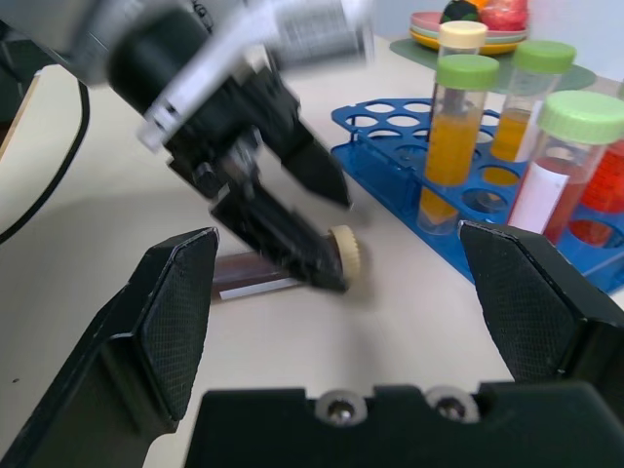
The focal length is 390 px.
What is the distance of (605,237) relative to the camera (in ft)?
0.69

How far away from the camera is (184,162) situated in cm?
17.8

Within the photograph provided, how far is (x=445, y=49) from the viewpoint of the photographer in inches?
11.15

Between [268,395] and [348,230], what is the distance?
18.4 centimetres

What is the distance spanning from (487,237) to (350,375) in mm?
116

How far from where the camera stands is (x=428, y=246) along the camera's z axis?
257 millimetres

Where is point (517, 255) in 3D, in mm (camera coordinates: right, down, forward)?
(42, 4, 77)

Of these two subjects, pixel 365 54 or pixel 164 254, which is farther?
pixel 365 54

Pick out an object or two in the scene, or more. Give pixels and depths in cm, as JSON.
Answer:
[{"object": "white label", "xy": [534, 200], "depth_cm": 18.7}, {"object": "loose dark brown test tube", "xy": [244, 284], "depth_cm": 21.1}]

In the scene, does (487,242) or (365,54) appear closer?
(487,242)

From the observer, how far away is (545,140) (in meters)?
0.17

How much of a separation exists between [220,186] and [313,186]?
90 mm

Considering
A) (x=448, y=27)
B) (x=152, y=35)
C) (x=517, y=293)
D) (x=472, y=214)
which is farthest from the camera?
(x=448, y=27)

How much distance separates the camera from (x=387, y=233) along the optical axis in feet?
0.87

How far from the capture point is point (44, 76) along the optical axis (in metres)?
0.55

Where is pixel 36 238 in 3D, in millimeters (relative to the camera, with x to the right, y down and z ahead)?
(-186, 3, 260)

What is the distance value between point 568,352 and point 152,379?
69 mm

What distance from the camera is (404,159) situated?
0.27m
